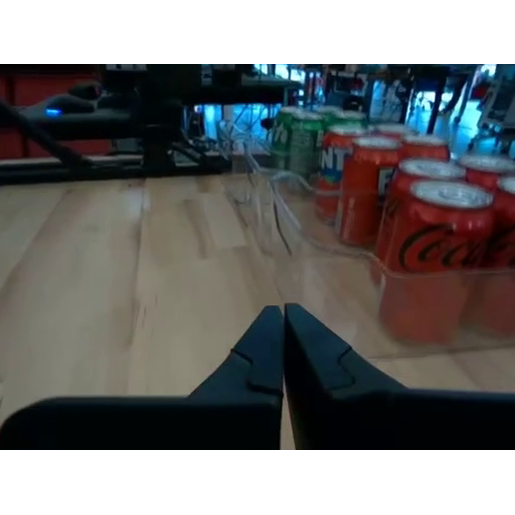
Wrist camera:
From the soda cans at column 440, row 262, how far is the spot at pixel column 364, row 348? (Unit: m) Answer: The distance is about 0.092 m.
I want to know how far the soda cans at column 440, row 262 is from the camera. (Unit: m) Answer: Close to 0.268 m.
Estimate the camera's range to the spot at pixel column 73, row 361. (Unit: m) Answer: 0.277 m from the camera.
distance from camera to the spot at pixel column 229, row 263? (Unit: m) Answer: Somewhere near 0.417 m.
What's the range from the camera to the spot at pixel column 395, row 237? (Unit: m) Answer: About 0.290 m from the camera.
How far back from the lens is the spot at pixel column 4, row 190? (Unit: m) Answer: Close to 0.619 m.
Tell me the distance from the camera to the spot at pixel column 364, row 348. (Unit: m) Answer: About 0.304 m from the camera.
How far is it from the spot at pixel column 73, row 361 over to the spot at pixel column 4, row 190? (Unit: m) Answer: Close to 0.501 m.
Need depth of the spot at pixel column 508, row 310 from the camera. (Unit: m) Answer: 0.297 m from the camera.
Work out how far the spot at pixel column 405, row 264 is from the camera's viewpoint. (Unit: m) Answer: 0.281 m, roughly.
